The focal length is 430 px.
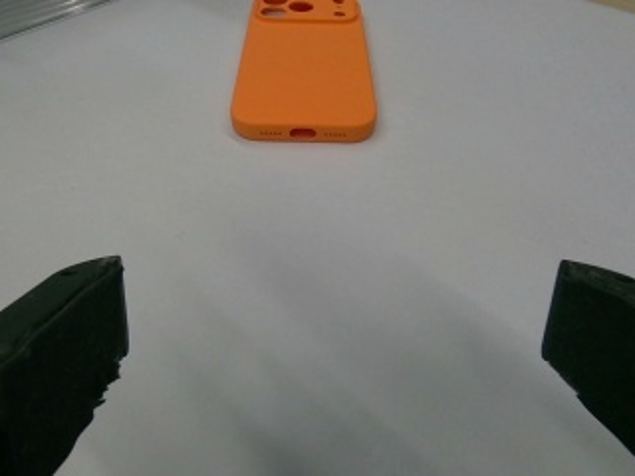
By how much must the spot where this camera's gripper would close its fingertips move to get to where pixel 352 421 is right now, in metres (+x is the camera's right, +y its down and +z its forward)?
(0.009, 0.051, 0.023)

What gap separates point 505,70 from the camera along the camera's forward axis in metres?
0.269

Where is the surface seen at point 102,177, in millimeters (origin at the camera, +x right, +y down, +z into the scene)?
(-102, -29, 199)

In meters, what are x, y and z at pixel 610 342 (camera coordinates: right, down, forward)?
(0.050, 0.018, 0.077)

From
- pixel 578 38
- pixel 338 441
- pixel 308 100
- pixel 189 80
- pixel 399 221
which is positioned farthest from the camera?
pixel 578 38

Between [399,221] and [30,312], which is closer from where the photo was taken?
[30,312]

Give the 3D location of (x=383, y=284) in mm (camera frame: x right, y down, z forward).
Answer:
(25, 18, 168)

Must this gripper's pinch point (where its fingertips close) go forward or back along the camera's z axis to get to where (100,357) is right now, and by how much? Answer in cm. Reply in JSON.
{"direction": "back", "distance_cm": 3.9}

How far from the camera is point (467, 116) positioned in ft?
0.782

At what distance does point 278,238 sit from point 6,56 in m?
0.233

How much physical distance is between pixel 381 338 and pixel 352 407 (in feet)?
0.088

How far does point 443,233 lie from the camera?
0.185m

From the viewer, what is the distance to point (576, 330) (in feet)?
0.273

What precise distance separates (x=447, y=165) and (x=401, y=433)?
12.8cm

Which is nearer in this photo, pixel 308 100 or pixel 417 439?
pixel 417 439

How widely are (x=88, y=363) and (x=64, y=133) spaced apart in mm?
191

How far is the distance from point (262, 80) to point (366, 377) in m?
0.167

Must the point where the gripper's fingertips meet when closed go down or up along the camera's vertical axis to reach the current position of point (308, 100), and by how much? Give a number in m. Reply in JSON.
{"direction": "up", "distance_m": 0.078}

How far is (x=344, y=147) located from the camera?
217mm

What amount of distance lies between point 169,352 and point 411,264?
3.83 inches

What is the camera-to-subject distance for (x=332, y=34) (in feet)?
0.883

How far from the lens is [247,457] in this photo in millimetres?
127

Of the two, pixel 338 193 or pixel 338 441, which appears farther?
pixel 338 193

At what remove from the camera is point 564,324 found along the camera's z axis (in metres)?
0.085

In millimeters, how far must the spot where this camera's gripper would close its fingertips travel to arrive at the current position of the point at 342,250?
65

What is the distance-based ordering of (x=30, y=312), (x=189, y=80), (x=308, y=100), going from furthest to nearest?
1. (x=189, y=80)
2. (x=308, y=100)
3. (x=30, y=312)

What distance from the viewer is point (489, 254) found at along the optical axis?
17.9 cm
